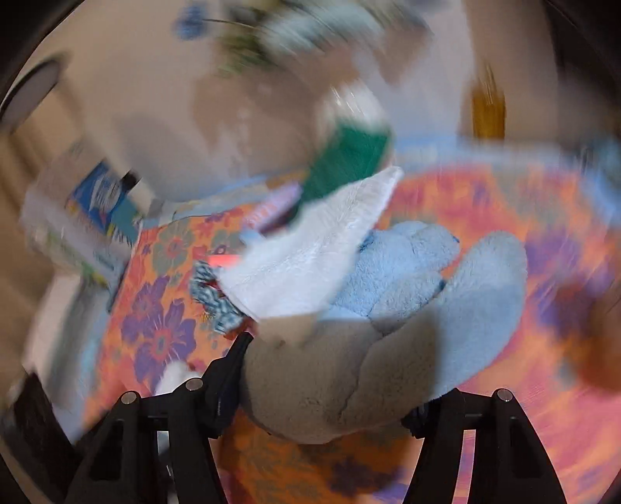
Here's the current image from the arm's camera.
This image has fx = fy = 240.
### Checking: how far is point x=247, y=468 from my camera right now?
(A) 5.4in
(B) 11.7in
A

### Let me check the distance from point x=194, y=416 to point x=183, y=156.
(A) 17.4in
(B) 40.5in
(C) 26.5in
A

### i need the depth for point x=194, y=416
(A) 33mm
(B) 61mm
B

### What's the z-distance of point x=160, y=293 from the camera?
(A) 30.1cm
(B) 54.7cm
A

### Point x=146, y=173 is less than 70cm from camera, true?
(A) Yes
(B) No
A

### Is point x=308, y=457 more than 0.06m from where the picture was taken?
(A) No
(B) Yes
B

